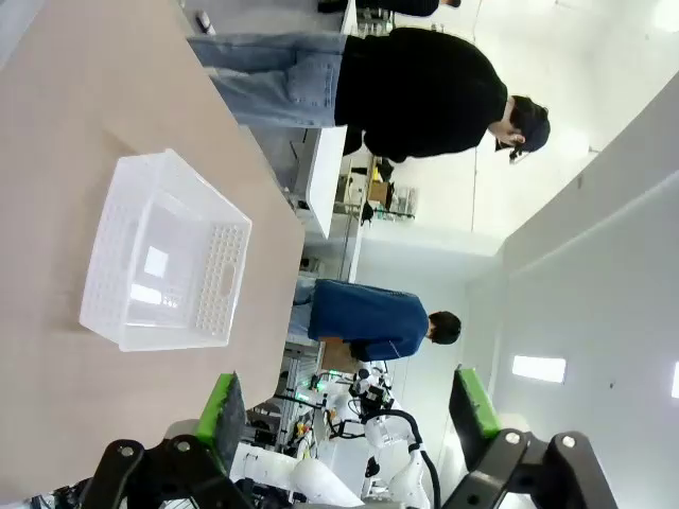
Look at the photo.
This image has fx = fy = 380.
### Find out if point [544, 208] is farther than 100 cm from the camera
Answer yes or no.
Yes

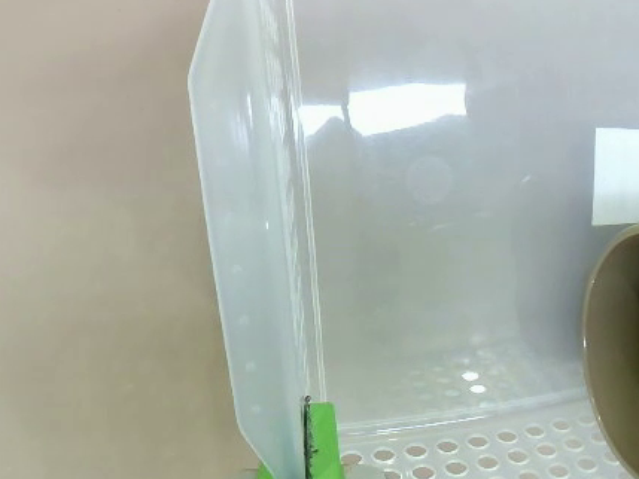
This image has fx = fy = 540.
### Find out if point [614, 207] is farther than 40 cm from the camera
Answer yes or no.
No

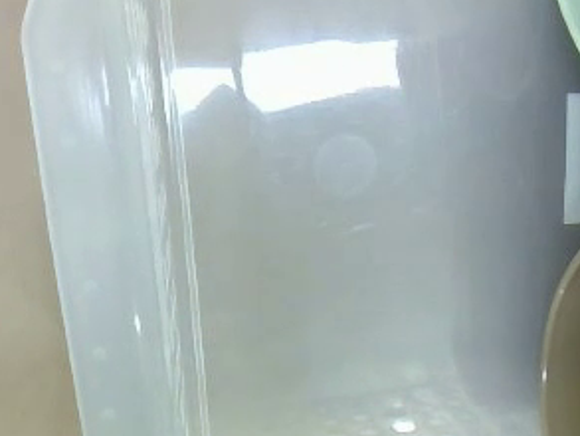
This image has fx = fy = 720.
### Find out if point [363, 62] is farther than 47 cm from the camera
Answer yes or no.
No

